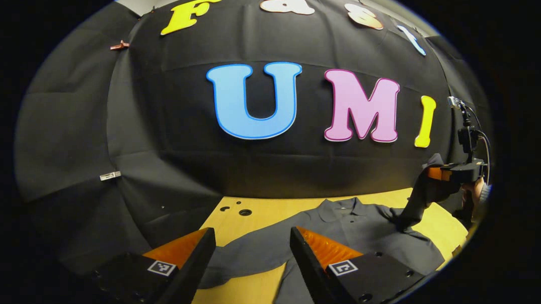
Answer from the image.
Can you tell if the spot at [228, 259] is more than 6.7 inches away from the camera?
=> Yep
How far from the camera would you say the spot at [132, 244] is in inches?
=> Approximately 15.3 inches
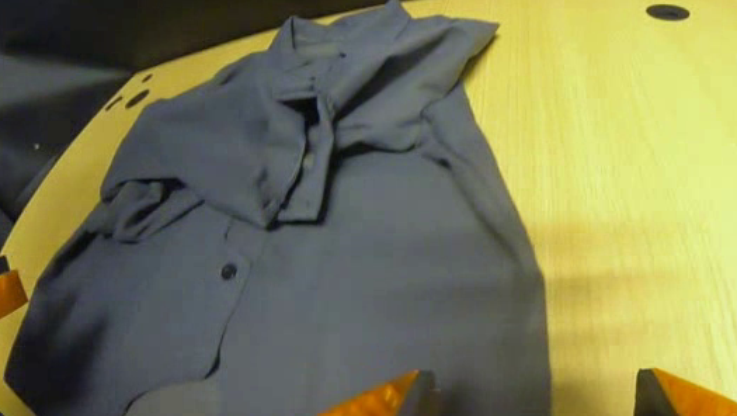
Can you tell if the spot at [459, 356] is more than 4 inches away from the camera?
=> Yep
How far from the camera would you say the spot at [691, 20] is in inches?
=> Approximately 15.4 inches
